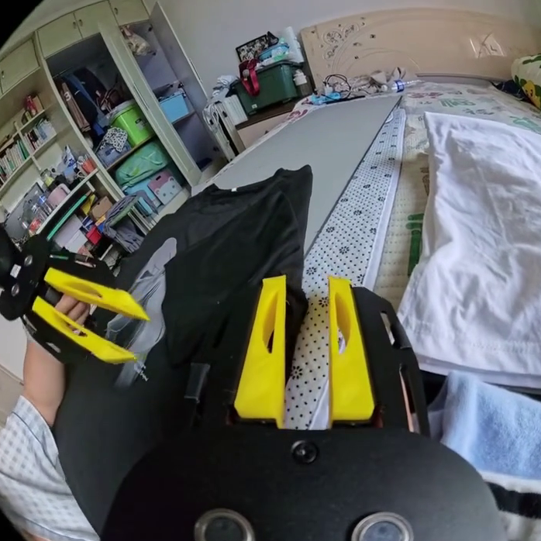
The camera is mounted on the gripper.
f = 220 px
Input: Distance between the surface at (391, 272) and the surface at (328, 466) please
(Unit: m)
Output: Roughly 0.201 m.
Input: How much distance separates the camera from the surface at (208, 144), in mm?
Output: Roughly 2710 mm.
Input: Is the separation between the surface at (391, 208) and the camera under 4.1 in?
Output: No.
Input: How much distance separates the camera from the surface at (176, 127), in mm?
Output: Roughly 2319 mm.
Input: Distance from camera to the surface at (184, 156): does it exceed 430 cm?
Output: No.
